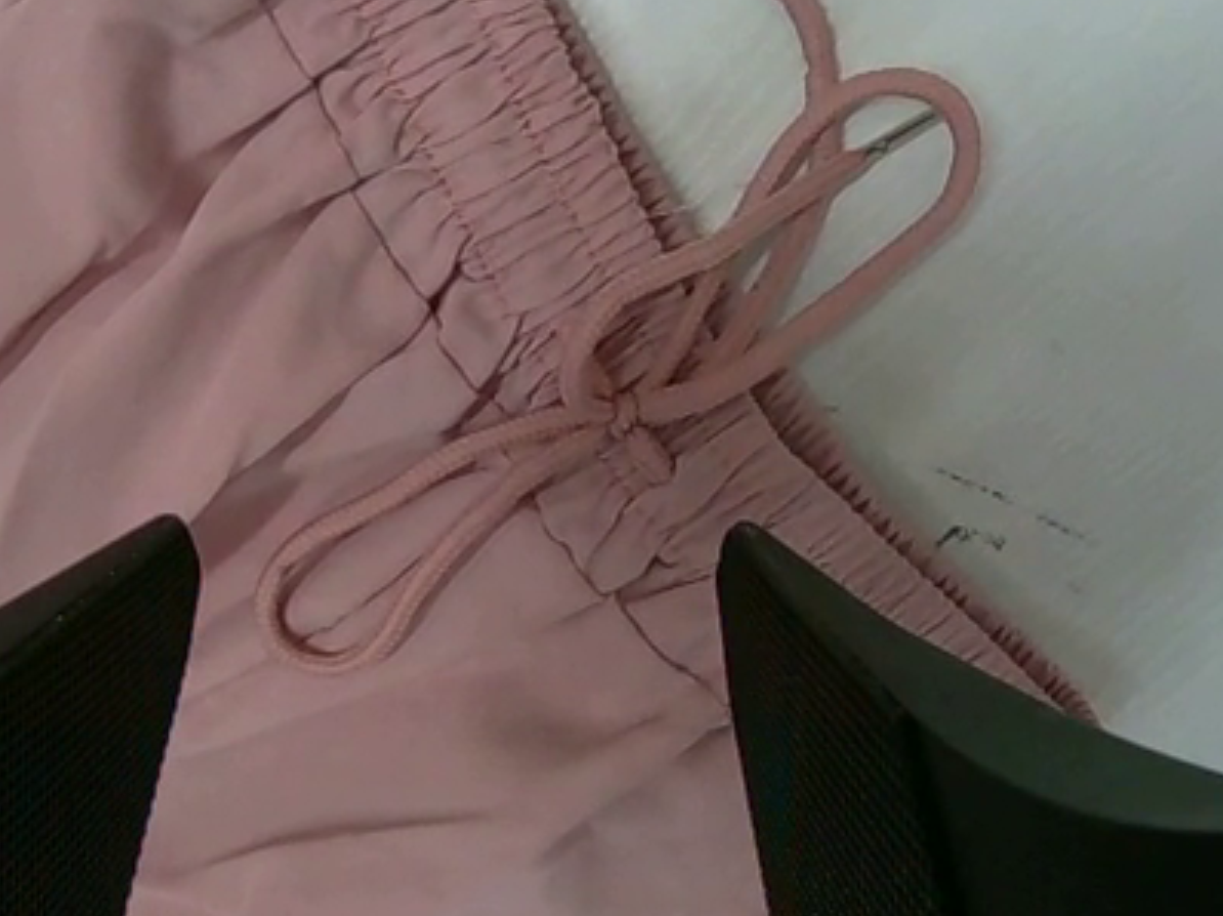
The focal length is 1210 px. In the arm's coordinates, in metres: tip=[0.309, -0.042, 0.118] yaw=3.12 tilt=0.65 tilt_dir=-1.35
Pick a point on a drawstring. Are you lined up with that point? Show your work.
Drawstring: at (696, 376)
Spot straight below the gripper: (548, 387)
Gap right in the image ≈ 0.027 m
Gap up in the image ≈ 0.003 m
Image right, in the arm's axes = (cos(yaw), sin(yaw)) = (cos(3.12), sin(3.12)) = (-1.000, 0.022)
Image up, in the arm's axes = (-sin(yaw), cos(yaw)) = (-0.022, -1.000)
Move = gap right * image right + gap up * image up = 0.027 * (-1.000, 0.022) + 0.003 * (-0.022, -1.000) = (-0.027, -0.002) m
Goal = tip + move = (0.309, -0.042) + (-0.027, -0.002) = (0.282, -0.044) m
Distance to move = sqrt((-0.027)^2 + (-0.002)^2) = 0.027 m
Lined up (within 0.02 m)? 0.027 >= 0.02, so no
